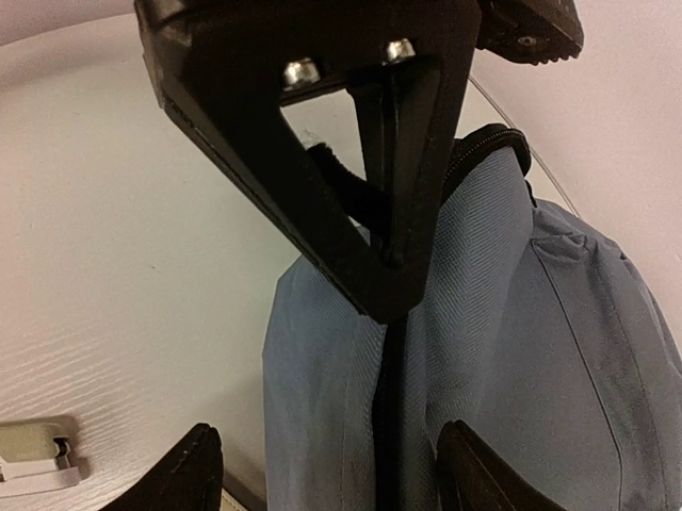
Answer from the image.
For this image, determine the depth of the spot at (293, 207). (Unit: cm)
~7.0 centimetres.
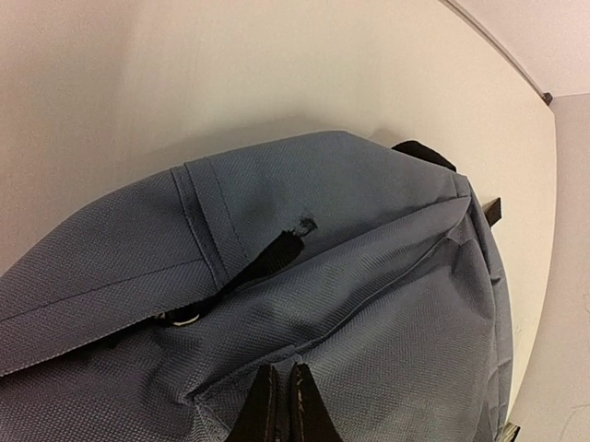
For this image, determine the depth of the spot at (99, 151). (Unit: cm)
~13.4 centimetres.
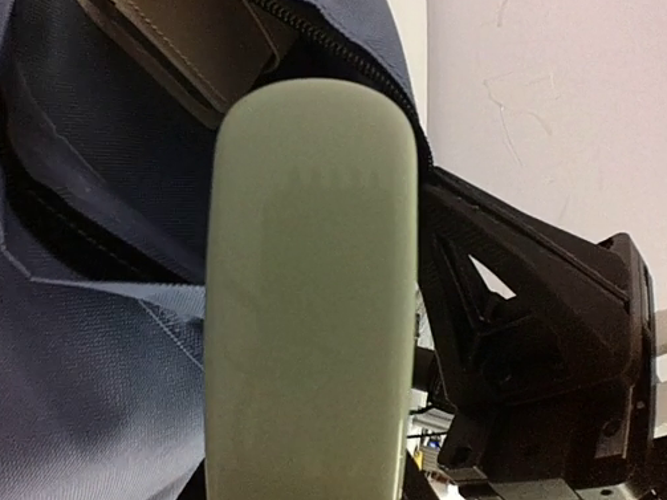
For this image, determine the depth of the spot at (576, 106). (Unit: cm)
~57.0 centimetres.
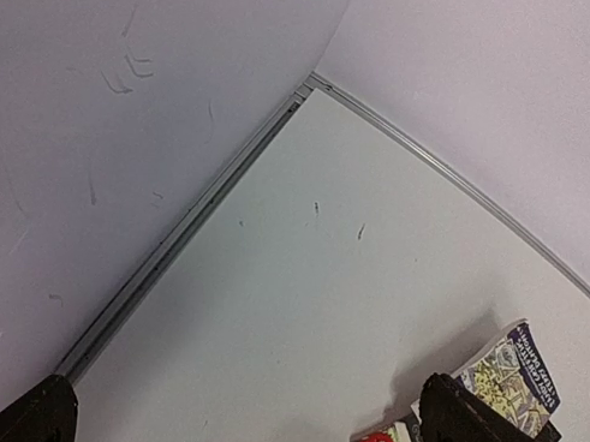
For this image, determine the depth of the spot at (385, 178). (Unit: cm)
~55.3 centimetres.
